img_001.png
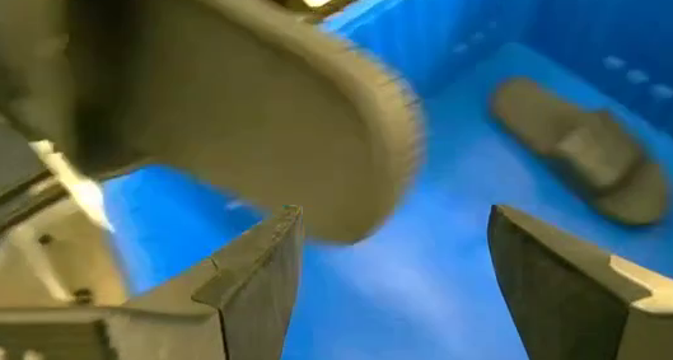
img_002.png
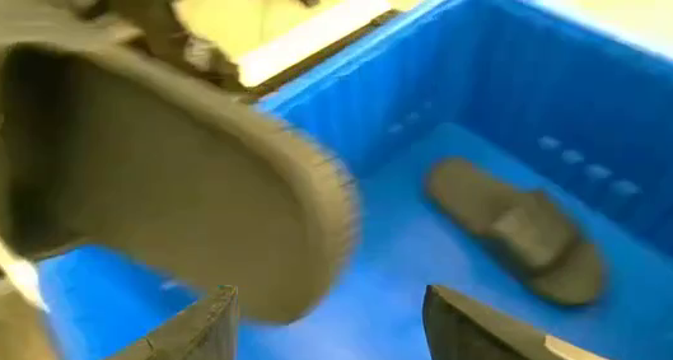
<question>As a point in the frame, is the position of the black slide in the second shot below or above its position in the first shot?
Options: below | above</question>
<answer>below</answer>
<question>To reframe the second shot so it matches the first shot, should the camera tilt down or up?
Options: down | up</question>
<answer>down</answer>
